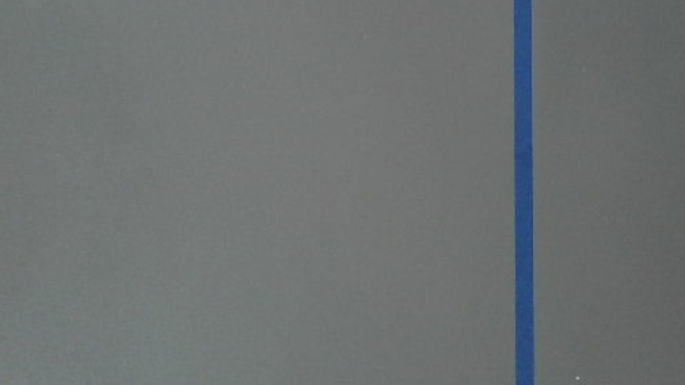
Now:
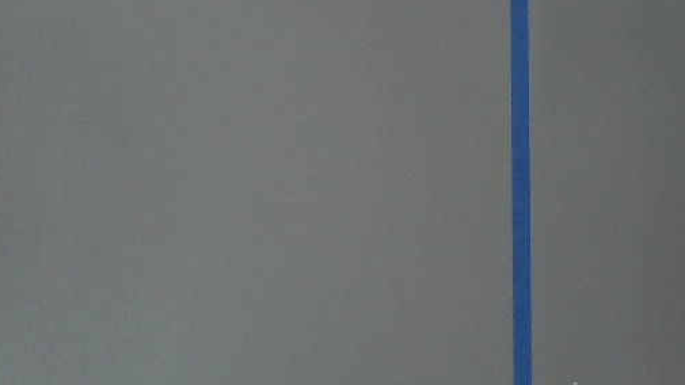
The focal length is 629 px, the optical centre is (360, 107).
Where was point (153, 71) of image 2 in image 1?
[154, 63]
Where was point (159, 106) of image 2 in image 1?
[160, 99]
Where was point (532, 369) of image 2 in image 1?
[534, 364]
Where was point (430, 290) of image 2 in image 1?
[432, 285]
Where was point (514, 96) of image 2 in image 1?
[517, 90]
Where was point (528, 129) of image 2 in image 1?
[530, 123]
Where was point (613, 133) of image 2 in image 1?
[616, 127]
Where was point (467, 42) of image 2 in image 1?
[469, 36]
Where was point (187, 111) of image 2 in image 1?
[188, 104]
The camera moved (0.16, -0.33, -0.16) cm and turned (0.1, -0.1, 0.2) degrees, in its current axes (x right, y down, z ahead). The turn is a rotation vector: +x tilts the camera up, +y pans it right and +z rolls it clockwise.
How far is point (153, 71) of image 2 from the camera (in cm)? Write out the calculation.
In image 1: (154, 63)
Lens distortion: small
Corrected for the turn = (154, 63) rotated by (-0.1, 0.1, -0.2) degrees = (155, 65)
Disparity in y = 65 - 71 = -6 px, too small to triangulate
Depth ≈ 34.9 cm
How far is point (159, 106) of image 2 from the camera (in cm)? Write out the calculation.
In image 1: (160, 99)
Lens distortion: small
Corrected for the turn = (160, 99) rotated by (-0.1, 0.1, -0.2) degrees = (161, 101)
Disparity in y = 101 - 106 = -5 px, too small to triangulate
Depth ≈ 34.9 cm
